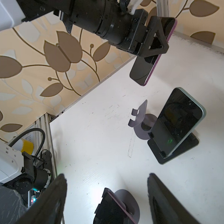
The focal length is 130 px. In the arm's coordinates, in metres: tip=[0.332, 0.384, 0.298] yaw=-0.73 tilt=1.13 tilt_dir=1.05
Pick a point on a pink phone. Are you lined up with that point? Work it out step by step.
Pink phone: pixel (144, 71)
Spot straight below the gripper: (152, 199)
Gap right in the image ~ 0.047 m (as if seen from straight overhead; perspective puts the point's pixel left of the landing spot)
Gap up in the image ~ 0.225 m
Image right, in the arm's axes = (cos(yaw), sin(yaw)) = (cos(-0.73), sin(-0.73)) = (0.745, -0.667)
Image up, in the arm's axes = (-sin(yaw), cos(yaw)) = (0.667, 0.745)
Move = gap right * image right + gap up * image up = 0.047 * (0.745, -0.667) + 0.225 * (0.667, 0.745) = (0.185, 0.136) m
Target = tip + move = (0.332, 0.384) + (0.185, 0.136) = (0.517, 0.520) m
Distance to move = sqrt(0.185**2 + 0.136**2) = 0.230 m
Lined up (within 0.02 m)? 0.230 >= 0.02, so no
